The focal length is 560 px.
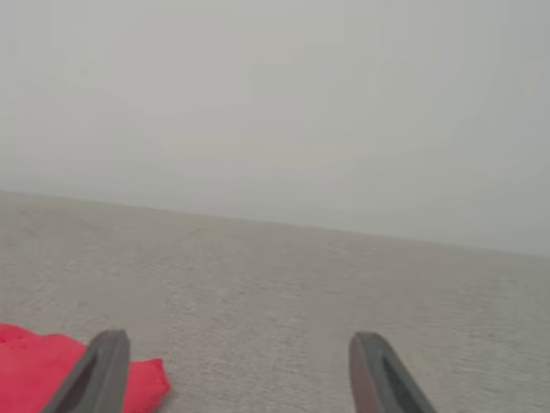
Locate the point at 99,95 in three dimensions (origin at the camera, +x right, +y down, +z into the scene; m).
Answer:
(-0.211, -0.131, 0.664)

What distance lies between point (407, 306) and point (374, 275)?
0.040 meters

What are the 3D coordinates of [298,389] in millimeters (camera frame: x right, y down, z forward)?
(12, 95, 284)

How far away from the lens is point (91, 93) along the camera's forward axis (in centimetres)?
66.6

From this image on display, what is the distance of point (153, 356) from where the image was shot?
302 millimetres

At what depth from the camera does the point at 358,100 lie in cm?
59.3

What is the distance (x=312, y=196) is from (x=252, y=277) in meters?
0.288

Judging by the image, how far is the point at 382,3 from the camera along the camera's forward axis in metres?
0.549

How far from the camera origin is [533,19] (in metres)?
0.526

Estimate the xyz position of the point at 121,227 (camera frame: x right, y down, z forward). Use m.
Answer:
(-0.126, 0.018, 0.448)

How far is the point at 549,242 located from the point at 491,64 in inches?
7.87

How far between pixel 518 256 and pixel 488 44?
227 millimetres

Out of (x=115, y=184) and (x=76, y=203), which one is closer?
(x=76, y=203)

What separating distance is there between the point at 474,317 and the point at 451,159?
28.4cm

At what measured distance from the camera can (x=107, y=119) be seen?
2.216 ft

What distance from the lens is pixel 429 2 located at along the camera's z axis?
0.539m

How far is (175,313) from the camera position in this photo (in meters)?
0.338

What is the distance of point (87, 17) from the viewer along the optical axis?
0.624 metres

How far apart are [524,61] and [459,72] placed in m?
0.056
